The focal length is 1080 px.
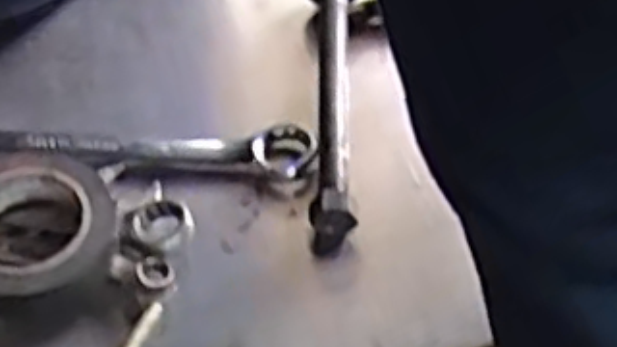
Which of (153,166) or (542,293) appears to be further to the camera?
(153,166)

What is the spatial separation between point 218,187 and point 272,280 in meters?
0.043

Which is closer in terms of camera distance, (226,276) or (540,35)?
(540,35)

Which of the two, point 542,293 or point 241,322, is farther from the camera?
point 241,322

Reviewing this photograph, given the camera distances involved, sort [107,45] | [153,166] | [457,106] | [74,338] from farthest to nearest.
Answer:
[107,45] > [153,166] > [74,338] > [457,106]

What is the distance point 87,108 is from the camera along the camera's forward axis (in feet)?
1.431

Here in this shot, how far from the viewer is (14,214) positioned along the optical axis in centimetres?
38.6

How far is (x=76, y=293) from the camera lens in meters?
0.377

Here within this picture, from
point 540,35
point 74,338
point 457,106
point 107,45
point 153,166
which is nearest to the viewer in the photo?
point 540,35

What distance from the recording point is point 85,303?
377 millimetres

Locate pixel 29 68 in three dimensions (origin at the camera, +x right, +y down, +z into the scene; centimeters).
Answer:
(-11.4, -4.3, 44.7)

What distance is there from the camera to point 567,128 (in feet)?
0.888

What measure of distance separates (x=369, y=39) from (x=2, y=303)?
196 mm

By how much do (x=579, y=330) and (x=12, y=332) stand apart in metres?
0.189

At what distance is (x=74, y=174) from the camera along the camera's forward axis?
1.236ft

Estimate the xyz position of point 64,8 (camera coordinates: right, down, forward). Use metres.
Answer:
(-0.105, -0.071, 0.471)

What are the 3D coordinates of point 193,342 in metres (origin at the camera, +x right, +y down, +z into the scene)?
(-0.040, 0.058, 0.372)

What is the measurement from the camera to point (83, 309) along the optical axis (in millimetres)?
376

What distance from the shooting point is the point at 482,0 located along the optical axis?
0.837 feet

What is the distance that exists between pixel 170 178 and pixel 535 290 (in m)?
0.165

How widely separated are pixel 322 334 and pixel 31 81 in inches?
6.48

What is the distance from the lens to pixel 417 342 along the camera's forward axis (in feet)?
1.233
